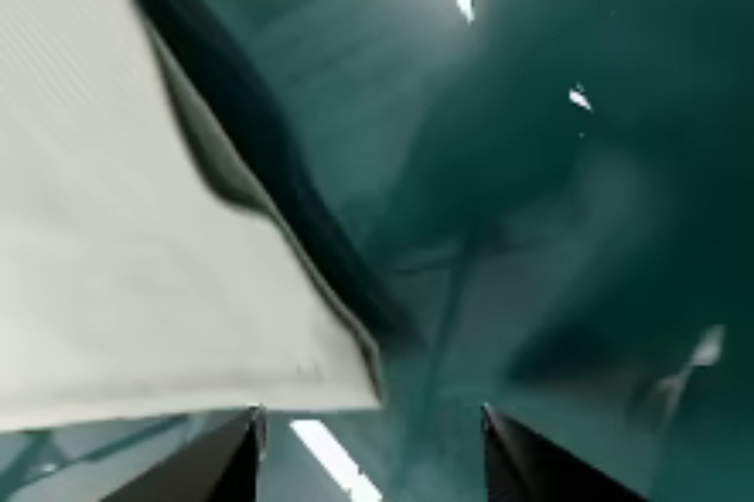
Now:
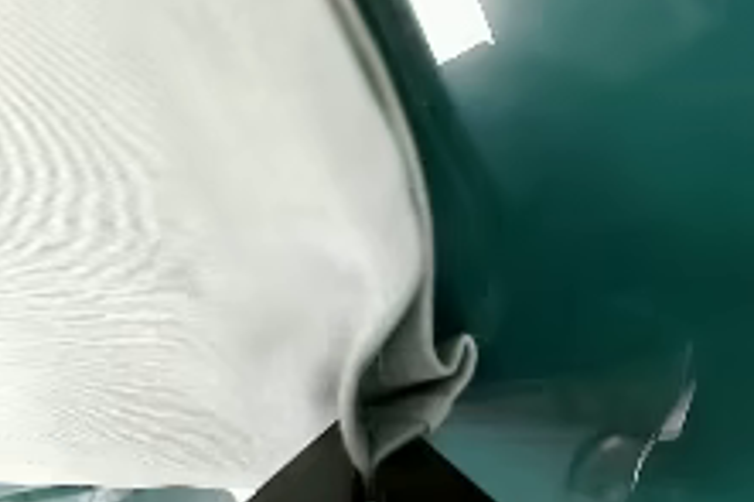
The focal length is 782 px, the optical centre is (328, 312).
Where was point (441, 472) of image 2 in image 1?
on the gripper
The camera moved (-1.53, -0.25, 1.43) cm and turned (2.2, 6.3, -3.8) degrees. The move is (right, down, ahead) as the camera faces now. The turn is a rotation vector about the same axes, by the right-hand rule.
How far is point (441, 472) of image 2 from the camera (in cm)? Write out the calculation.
Same point in image 1: it moves with the camera, so can't triangulate
Depth by eye ≈ 13.2 cm
